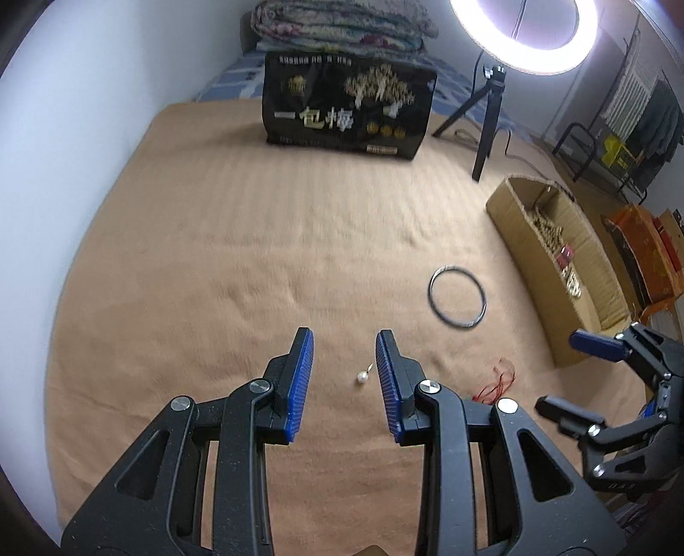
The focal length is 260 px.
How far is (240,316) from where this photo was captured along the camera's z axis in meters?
0.22

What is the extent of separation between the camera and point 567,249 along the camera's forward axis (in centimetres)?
24.2

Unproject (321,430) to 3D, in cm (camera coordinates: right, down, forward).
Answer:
(-1.7, 12.7, 18.0)

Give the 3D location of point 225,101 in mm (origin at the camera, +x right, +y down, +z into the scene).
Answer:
(-240, -344, 419)

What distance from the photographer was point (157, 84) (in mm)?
327

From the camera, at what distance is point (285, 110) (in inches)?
12.21

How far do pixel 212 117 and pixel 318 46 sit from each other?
2.333ft

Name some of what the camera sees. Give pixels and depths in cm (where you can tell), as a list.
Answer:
- tripod [485,124]: 33.5 cm
- tan bed blanket [222,265]: 24.0 cm
- small pearl earring [362,377]: 20.4 cm
- black bag [349,109]: 31.5 cm
- cardboard box [519,223]: 26.9 cm
- dark ring [457,297]

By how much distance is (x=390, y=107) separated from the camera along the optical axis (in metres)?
0.31

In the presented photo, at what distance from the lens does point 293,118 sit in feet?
1.05

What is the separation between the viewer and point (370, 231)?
0.941ft

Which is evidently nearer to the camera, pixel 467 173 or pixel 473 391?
pixel 473 391

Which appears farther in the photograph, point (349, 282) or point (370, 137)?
point (370, 137)

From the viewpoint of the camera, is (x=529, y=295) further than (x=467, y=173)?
No

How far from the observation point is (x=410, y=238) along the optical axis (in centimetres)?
28.9

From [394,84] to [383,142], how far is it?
9.1 centimetres

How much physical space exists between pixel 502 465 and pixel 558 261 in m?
0.31

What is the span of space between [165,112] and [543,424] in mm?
776
